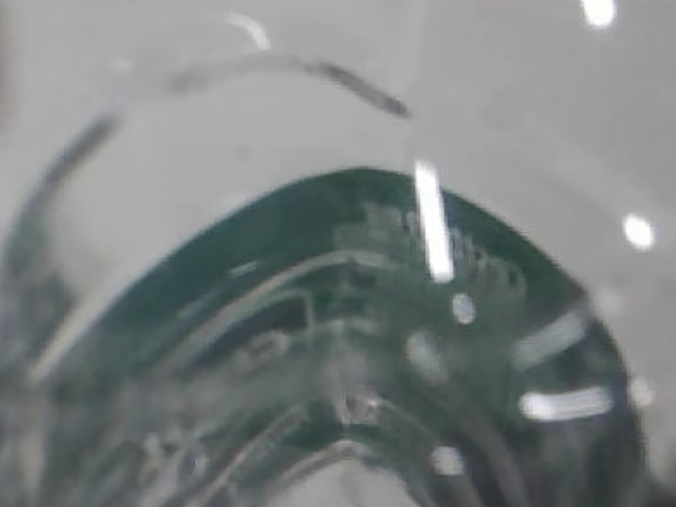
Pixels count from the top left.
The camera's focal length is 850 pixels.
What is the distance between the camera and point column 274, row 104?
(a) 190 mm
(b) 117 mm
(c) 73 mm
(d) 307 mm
d
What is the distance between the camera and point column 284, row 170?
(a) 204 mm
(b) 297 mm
b
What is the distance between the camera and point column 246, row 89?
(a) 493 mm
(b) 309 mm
b
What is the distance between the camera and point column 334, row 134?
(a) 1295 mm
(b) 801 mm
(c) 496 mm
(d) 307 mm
d
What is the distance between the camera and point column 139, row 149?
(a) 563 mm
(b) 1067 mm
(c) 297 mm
c
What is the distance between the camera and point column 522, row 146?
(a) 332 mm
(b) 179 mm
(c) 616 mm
a
